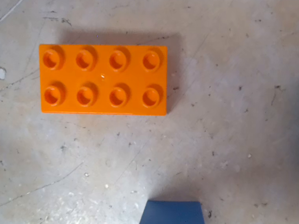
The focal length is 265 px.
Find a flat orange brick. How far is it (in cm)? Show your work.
Position in the image: (103, 80)
Edge pixels: (40, 80), (167, 80)
Apparent span = 167 - 40 = 127 px
Actual span ≈ 6.5 cm
Depth = focal length · actual span / apparent span = 265 · 6.5 / 127 = 13.6 cm
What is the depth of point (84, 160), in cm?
15.8
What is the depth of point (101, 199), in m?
0.161
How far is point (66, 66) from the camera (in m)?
0.134
